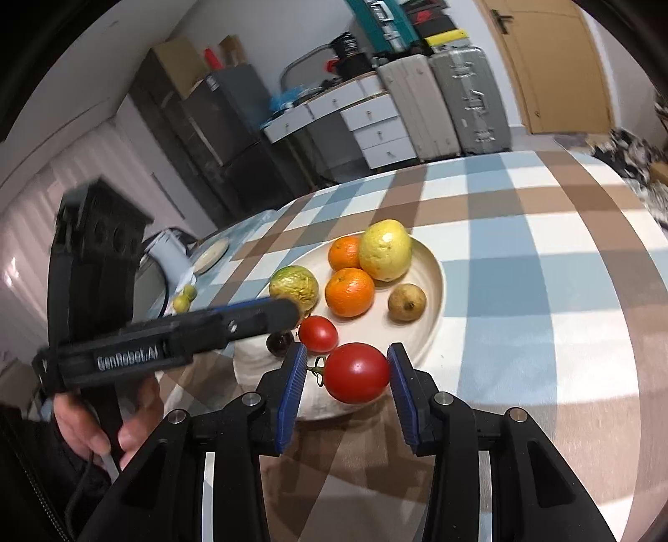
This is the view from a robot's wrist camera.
the smaller tomato @ <317, 334> or pixel <289, 130> nearer to camera
1) the smaller tomato @ <317, 334>
2) pixel <289, 130>
1
the big red tomato @ <356, 372> or the checked cloth @ <542, 267> nearer to camera
1) the big red tomato
2) the checked cloth
1
pixel <521, 156> or pixel <387, 153> nearer to camera
1) pixel <387, 153>
2) pixel <521, 156>
2
pixel <429, 377> or pixel <171, 186> nearer to camera
1) pixel <171, 186>
2) pixel <429, 377>
2
Between the smaller tomato @ <317, 334> and the big red tomato @ <356, 372>, what's the distance?
1) 14.9 inches
2) 30.5 inches
3) 7.2 inches
4) 3.5 inches
4
